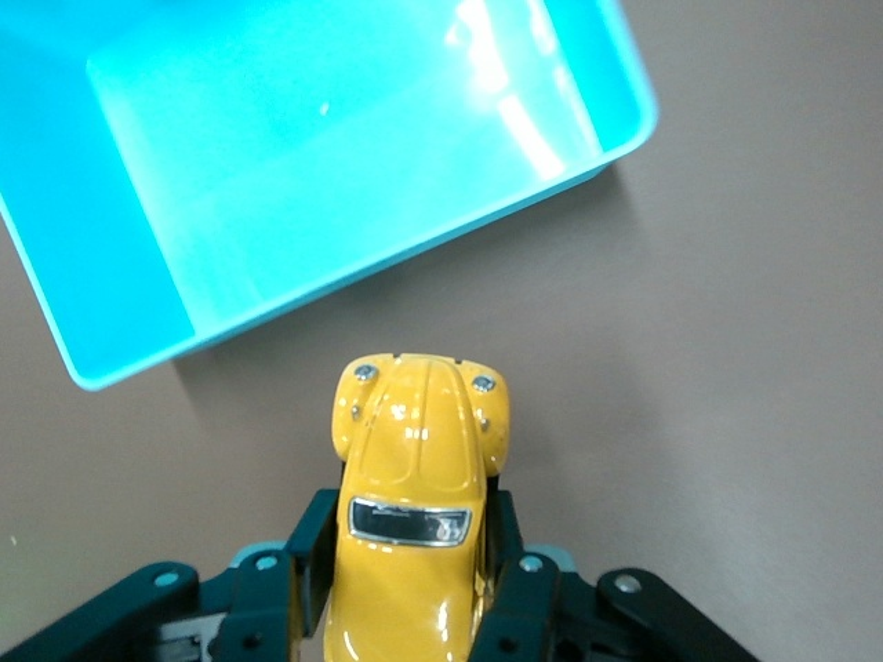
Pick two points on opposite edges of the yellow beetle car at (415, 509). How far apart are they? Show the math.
Physical span ≈ 3.7 cm
Edges: (339, 506), (483, 512)
Apparent span = √((483 - 339)² + (512 - 506)²) = 144 px
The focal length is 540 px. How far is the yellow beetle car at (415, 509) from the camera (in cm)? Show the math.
Depth = focal length · physical span / apparent span = 540 · 3.7 / 144 = 13.9 cm
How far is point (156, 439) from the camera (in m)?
0.402
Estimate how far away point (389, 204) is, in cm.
34.9
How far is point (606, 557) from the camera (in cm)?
34.9
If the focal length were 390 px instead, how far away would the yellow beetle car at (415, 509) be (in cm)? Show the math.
Depth = focal length · physical span / apparent span = 390 · 3.7 / 144 = 10.0 cm
